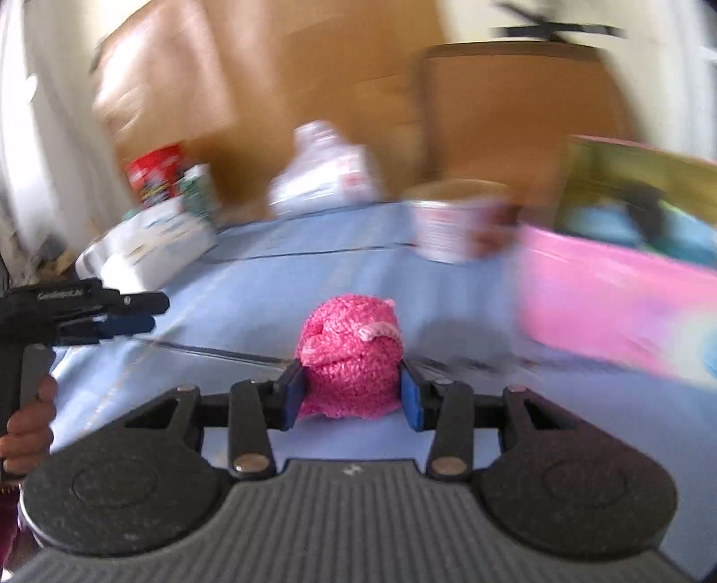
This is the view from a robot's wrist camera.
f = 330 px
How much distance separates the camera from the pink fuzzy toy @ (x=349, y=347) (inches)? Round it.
5 inches
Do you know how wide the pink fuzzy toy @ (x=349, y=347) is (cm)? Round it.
4 centimetres
